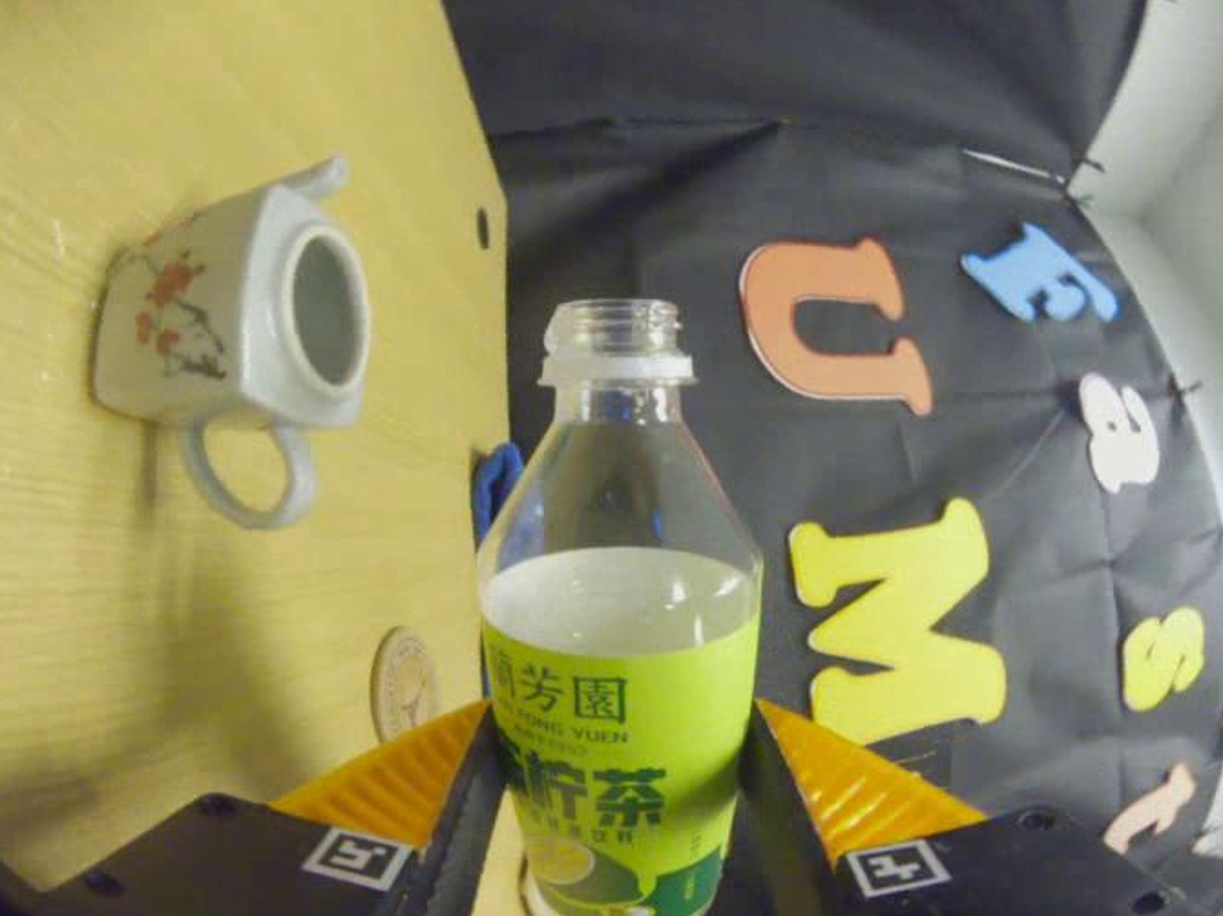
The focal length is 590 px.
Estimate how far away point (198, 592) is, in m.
0.160
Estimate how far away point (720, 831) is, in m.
0.118
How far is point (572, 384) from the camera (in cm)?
11.3
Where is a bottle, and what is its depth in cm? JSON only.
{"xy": [619, 561], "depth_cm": 10.3}
